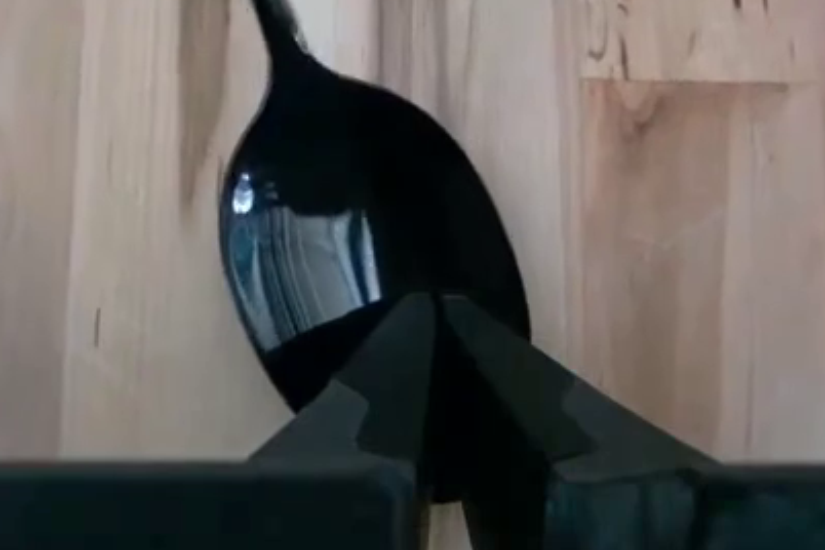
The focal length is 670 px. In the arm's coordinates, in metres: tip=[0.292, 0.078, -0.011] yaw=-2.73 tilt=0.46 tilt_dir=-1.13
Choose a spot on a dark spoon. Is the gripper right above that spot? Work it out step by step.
Dark spoon: pixel (347, 245)
Spot straight below the gripper: (441, 321)
Error right in the image ≈ -0.015 m
Error up in the image ≈ 0.013 m
Image right, in the arm's axes = (cos(yaw), sin(yaw)) = (cos(-2.73), sin(-2.73)) = (-0.916, -0.400)
Image up, in the arm's axes = (-sin(yaw), cos(yaw)) = (0.400, -0.916)
Move = error right · image right + error up · image up = -0.015 · (-0.916, -0.400) + 0.013 · (0.400, -0.916) = (0.019, -0.006) m
Goal = tip + move = (0.292, 0.078) + (0.019, -0.006) = (0.311, 0.072) m
Length of the move = √(0.019² + (-0.006)²) = 0.01992 m
Lined up (within 0.02 m)? 0.01992 < 0.02, so yes
